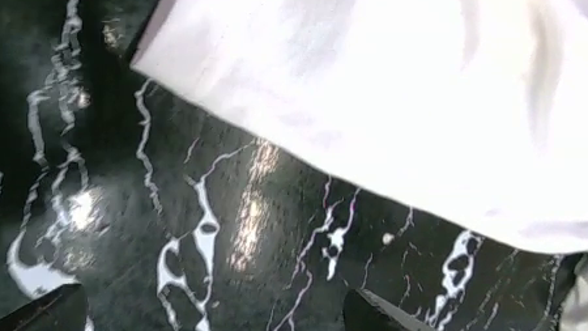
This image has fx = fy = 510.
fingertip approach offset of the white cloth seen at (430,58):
0.107 meters
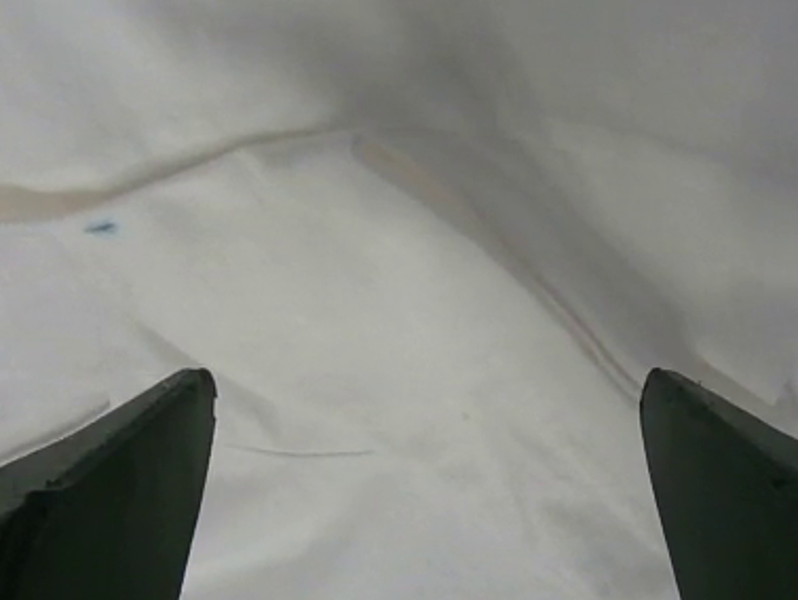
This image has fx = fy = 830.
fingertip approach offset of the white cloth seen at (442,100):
0.067 meters
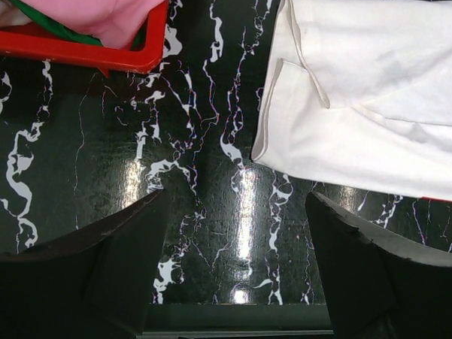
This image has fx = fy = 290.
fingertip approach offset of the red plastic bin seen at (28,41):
0.136 meters
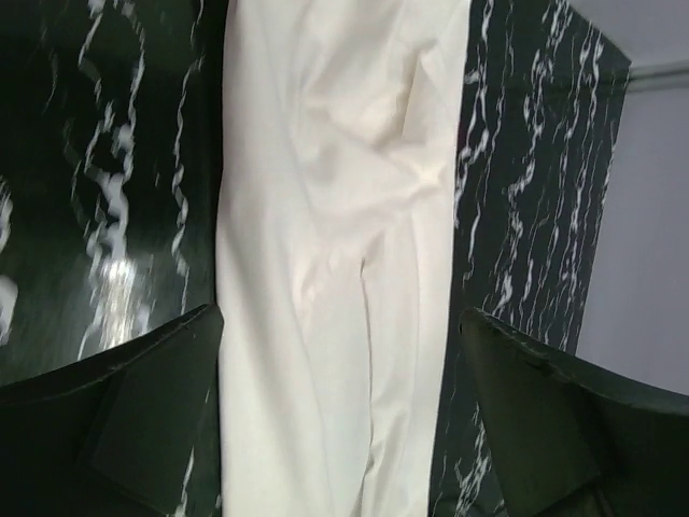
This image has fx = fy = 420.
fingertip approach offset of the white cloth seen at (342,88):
0.223 meters
